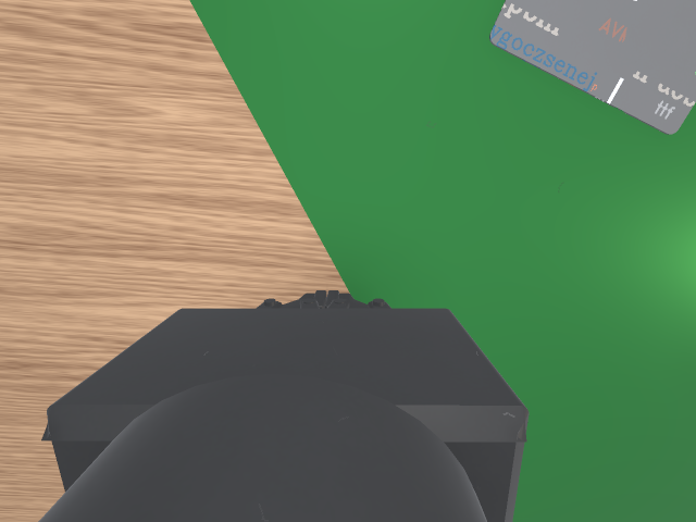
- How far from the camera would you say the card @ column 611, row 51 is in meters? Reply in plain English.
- I'd estimate 0.121m.
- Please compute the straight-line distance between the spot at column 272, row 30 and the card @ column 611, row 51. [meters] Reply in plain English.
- About 0.127m apart.
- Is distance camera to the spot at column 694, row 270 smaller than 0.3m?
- yes
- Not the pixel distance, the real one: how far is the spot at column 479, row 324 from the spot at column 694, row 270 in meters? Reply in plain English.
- approx 0.098m
